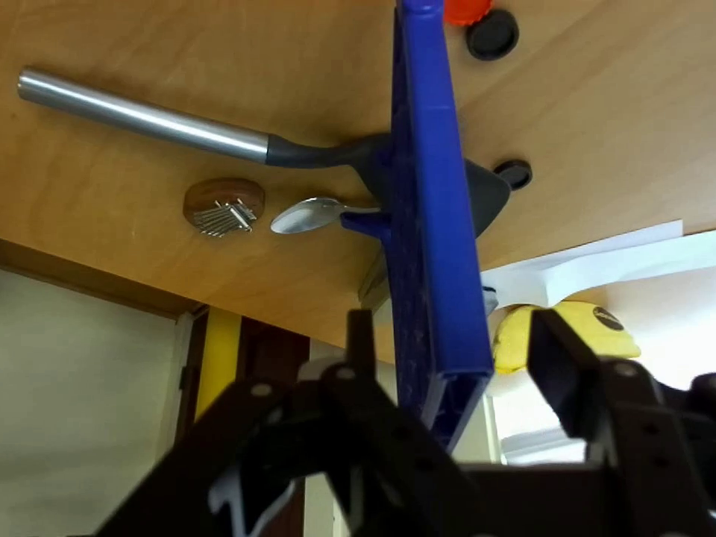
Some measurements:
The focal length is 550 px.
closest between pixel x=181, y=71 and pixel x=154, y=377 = pixel x=181, y=71
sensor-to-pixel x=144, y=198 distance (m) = 0.48
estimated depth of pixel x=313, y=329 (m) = 0.72
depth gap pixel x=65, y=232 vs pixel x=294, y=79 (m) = 0.14
